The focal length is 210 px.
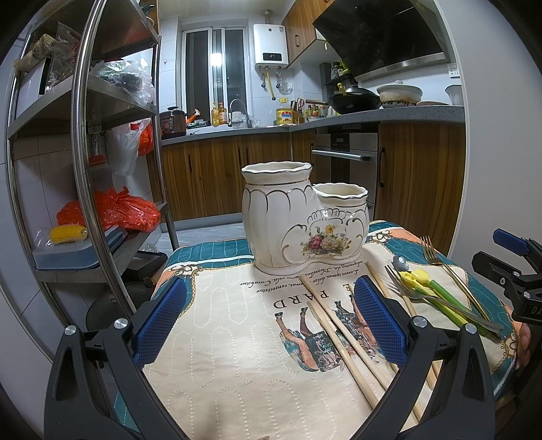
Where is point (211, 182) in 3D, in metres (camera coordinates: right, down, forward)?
(-0.453, -0.316, 1.609)

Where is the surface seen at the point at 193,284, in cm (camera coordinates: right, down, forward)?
(-9.5, 7.9, 24.5)

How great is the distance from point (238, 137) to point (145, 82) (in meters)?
1.095

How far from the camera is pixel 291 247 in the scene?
0.781ft

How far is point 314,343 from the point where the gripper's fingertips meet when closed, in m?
0.087

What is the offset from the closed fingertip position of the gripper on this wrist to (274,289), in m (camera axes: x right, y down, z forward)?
(0.008, 0.043, 0.104)

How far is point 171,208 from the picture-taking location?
1.617 metres

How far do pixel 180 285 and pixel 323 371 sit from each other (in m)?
0.126

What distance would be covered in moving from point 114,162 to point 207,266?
0.934 meters

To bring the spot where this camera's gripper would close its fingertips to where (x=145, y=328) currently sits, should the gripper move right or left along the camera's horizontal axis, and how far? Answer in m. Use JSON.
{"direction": "left", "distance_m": 0.049}

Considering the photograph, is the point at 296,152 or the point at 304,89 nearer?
the point at 296,152

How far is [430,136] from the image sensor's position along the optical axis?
0.417 meters

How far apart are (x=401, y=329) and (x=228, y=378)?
5.25 inches

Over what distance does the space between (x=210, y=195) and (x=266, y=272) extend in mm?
1485

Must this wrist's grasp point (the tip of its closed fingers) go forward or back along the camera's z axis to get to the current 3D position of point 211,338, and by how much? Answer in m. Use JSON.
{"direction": "forward", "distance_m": 0.036}

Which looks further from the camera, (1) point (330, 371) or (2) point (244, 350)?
(2) point (244, 350)

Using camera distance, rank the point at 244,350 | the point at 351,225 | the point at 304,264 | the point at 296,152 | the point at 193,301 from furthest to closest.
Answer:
the point at 296,152 → the point at 304,264 → the point at 351,225 → the point at 193,301 → the point at 244,350

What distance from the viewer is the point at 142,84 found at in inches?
17.99

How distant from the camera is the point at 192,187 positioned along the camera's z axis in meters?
1.590

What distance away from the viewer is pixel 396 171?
0.599 metres

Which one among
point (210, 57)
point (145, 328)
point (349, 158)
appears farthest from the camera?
point (210, 57)

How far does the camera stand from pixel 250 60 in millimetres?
1786

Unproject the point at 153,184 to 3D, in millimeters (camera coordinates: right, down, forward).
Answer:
(-944, -311, 1514)

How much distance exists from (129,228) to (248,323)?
52.6 cm

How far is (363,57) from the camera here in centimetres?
98.9

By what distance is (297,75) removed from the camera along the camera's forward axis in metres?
1.765

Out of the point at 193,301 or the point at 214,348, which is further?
the point at 193,301
